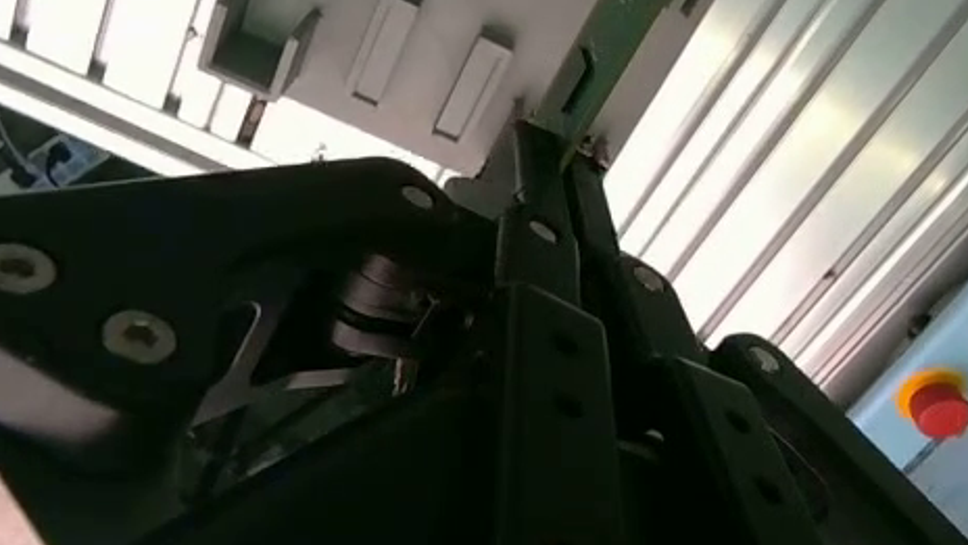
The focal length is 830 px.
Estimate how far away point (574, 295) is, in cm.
11.1
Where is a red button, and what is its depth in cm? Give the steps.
Position in the image: (941, 412)
Opposite edges: (941, 383), (941, 437)
Size in the image = 437 - 383 = 54 px
Actual size: about 2.9 cm
Distance from the camera = focal length * actual size / size in the image = 830 * 2.9 / 54 = 44.6 cm
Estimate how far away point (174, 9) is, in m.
0.40
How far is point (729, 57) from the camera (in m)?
0.40
